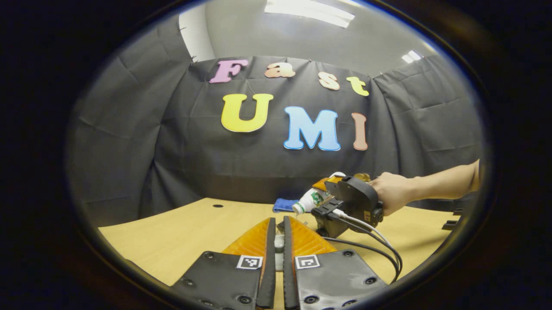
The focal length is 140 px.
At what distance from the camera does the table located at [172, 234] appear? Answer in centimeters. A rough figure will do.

25cm or so.

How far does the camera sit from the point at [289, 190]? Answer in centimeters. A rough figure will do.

Somewhere near 81cm.

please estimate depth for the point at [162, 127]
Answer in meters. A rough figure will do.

About 0.75m from the camera.

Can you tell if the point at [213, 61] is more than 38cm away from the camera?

yes

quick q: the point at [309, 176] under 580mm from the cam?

no

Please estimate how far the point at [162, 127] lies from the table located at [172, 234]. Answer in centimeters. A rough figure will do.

Estimated: 91cm.

